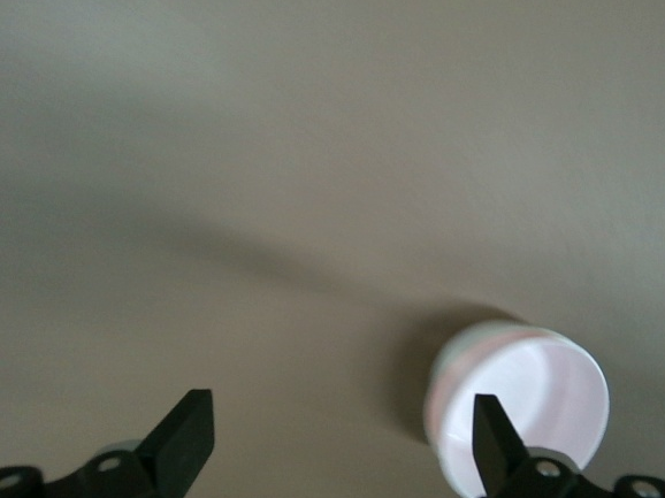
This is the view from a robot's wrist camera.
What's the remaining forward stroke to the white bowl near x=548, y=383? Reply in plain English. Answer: 14.2 cm in the pointing direction.
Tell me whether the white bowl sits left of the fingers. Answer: No
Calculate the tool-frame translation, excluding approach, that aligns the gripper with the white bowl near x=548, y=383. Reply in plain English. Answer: You'd move 13.3 cm to the right and 4.3 cm down.
